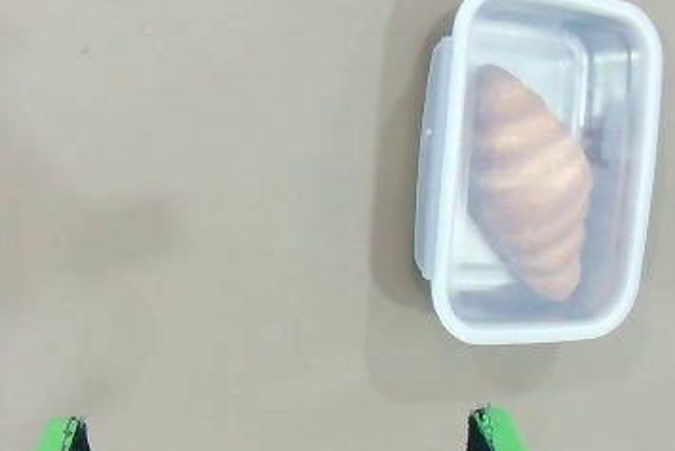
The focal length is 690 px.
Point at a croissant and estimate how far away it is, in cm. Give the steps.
Location: (529, 177)
Endpoints: (524, 284), (535, 92)
Size in pixels = √((535 - 524)² + (284 - 92)²) = 192 px
True size ≈ 12.1 cm
Distance from the camera = focal length · true size / size in pixels = 690 · 12.1 / 192 = 43.5 cm
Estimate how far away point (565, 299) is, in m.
0.438
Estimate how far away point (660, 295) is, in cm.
45.9
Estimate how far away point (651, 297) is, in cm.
45.8
